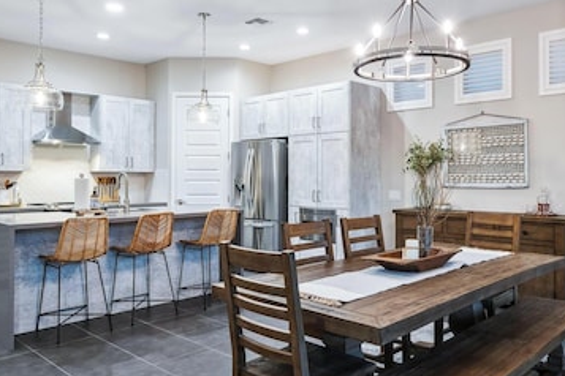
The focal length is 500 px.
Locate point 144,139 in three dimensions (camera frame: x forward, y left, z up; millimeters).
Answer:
(7540, 2040, 728)

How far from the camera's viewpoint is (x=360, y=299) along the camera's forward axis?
7.23 ft

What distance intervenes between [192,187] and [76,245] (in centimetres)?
328

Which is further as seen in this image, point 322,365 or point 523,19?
point 523,19

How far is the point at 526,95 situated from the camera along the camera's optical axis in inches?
197

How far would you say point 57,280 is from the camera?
4.45 meters

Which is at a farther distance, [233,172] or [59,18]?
[233,172]

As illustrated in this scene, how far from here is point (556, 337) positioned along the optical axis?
2.57 m

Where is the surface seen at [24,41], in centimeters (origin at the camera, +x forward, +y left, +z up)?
(656, 331, 190)

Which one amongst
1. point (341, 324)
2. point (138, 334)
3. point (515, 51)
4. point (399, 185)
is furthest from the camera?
point (399, 185)

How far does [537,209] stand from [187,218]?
356 centimetres

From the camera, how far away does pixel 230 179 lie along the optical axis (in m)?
7.32

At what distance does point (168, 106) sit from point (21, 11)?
2.36 metres

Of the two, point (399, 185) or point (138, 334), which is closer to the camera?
point (138, 334)

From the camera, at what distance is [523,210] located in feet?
16.6

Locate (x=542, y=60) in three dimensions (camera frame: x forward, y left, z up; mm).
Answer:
(4886, -2638, 1295)

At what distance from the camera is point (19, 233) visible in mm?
4140

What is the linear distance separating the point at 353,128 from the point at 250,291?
13.2ft

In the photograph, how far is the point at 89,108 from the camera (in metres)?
7.41

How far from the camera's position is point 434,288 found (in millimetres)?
2394

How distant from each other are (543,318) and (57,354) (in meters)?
3.38

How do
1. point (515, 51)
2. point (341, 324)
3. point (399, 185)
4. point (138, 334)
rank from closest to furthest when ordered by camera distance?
1. point (341, 324)
2. point (138, 334)
3. point (515, 51)
4. point (399, 185)

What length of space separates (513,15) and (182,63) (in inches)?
179
